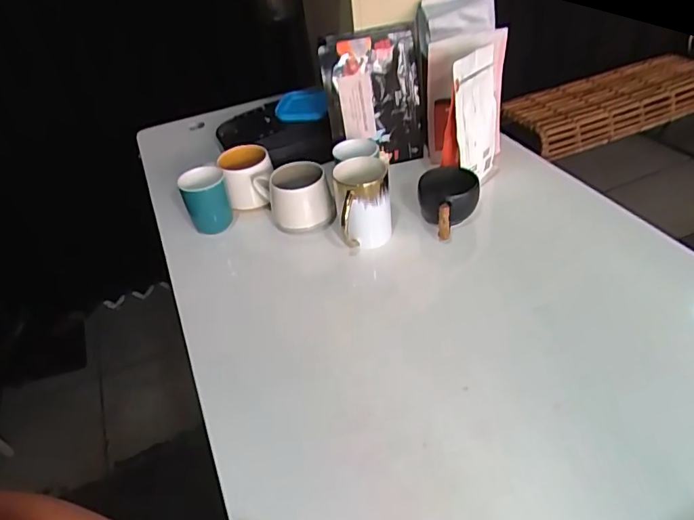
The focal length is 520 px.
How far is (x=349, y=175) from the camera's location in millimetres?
669

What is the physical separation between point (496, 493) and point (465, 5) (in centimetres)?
65.1

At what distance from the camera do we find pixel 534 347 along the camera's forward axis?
0.548 m

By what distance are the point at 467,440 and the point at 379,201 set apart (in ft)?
1.019

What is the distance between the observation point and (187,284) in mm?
761

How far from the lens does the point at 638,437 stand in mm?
460

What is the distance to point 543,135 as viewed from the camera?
188.6 centimetres

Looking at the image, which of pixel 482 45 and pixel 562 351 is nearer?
pixel 562 351

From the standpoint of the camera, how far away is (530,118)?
6.715 ft

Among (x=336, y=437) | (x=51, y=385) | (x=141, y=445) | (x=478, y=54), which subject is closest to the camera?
(x=336, y=437)

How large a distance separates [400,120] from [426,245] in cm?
22.9

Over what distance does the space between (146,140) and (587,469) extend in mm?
1018

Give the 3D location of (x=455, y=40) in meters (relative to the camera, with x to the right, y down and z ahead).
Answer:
(0.150, -0.303, 0.718)

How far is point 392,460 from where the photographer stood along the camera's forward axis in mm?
465

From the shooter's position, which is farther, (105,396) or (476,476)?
(105,396)

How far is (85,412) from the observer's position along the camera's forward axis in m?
1.737

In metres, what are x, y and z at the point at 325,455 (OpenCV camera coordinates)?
(-0.020, 0.180, 0.478)

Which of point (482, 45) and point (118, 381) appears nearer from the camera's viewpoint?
point (482, 45)

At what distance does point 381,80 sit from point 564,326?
0.467 m

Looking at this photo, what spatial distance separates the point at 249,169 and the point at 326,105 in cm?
19.6

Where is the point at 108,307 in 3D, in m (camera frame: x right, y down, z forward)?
(-0.952, 0.188, 2.078)

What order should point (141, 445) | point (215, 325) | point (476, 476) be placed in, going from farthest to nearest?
point (141, 445) > point (215, 325) > point (476, 476)

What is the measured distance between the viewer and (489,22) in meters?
0.737
